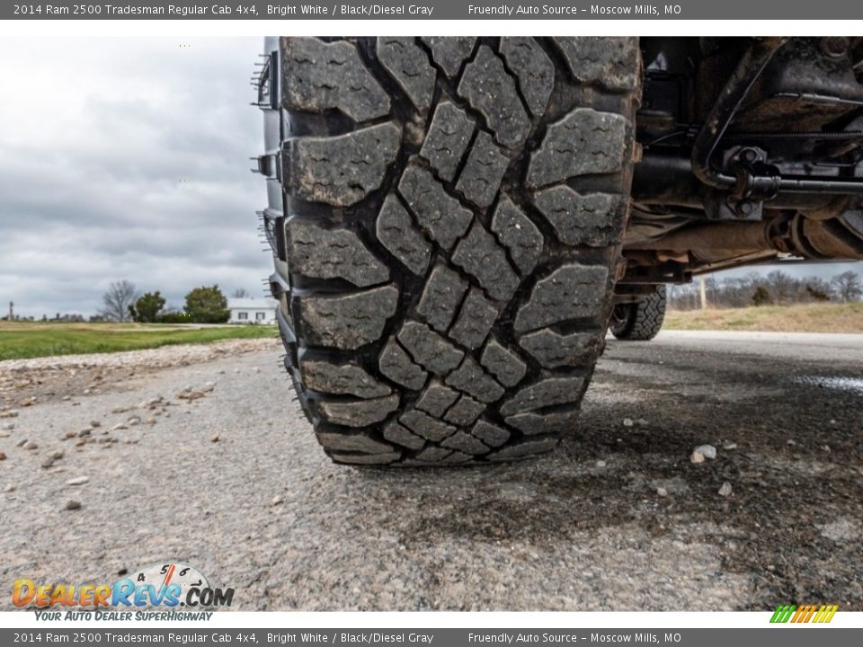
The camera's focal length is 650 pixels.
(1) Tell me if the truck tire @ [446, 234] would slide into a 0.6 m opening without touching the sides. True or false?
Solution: True
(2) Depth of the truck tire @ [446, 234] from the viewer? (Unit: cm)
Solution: 54.3
